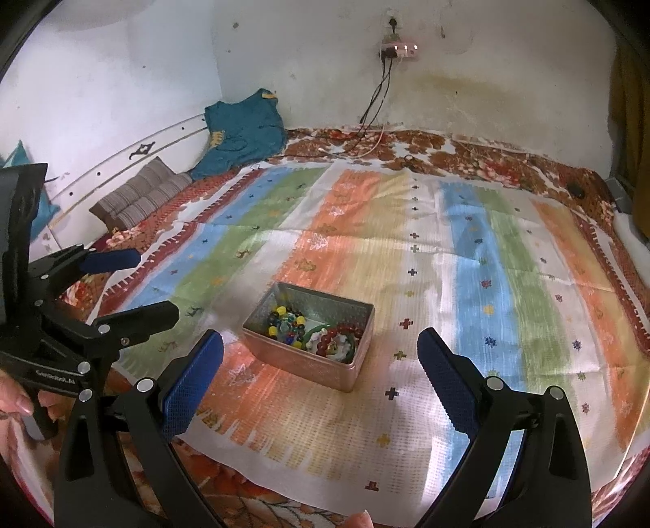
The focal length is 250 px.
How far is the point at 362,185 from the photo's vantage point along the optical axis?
2.255 feet

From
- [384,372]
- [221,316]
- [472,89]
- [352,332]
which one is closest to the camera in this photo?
[384,372]

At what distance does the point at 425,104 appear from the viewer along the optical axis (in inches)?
33.47

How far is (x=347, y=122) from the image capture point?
104.4cm

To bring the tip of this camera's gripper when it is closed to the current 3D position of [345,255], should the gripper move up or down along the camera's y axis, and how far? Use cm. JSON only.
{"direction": "up", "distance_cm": 5.6}

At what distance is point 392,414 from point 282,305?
21.6 cm

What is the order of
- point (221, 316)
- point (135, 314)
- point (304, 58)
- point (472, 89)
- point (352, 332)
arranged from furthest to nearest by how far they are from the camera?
1. point (304, 58)
2. point (472, 89)
3. point (221, 316)
4. point (352, 332)
5. point (135, 314)

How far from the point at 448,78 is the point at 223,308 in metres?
1.137

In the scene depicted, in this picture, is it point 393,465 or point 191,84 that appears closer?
point 393,465

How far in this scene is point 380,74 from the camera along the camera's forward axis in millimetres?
826

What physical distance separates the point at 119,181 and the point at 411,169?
1121mm

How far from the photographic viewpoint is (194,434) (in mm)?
202

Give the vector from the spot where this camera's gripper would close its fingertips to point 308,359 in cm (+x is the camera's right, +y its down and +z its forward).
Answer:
(-1.9, 6.3, 12.6)

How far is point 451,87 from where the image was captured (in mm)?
746

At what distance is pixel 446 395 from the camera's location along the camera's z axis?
7.8 centimetres

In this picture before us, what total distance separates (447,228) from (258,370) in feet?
1.529

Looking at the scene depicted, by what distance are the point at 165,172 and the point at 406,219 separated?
36.38 inches

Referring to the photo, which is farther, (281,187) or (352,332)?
(281,187)

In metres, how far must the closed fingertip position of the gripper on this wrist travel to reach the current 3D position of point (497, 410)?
0.092

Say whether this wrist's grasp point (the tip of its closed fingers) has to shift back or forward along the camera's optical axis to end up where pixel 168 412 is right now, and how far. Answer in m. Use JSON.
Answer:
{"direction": "back", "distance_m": 0.071}

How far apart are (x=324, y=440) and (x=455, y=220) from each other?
52.4 centimetres

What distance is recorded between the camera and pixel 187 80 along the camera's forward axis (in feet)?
2.838

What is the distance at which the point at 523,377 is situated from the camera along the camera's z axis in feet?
0.787

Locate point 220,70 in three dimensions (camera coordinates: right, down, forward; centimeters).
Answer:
(-59.3, -111.4, 100.8)

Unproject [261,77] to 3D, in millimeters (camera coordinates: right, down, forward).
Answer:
(-326, -978, 1001)

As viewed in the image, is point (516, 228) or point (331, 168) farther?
point (331, 168)

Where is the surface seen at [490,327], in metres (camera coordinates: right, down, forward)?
(0.257, 0.095, 0.316)
